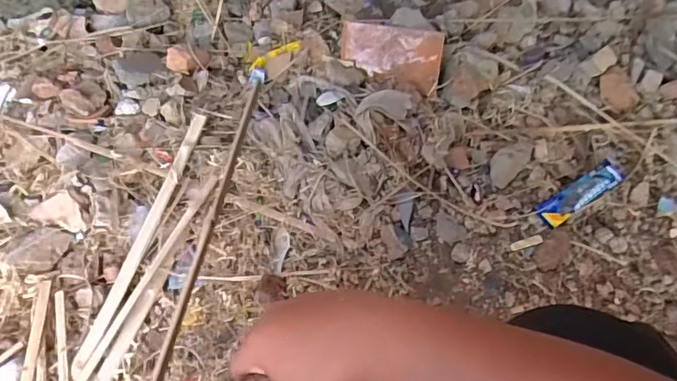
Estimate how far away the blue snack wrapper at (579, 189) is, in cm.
90.6
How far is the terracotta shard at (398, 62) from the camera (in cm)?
102.5
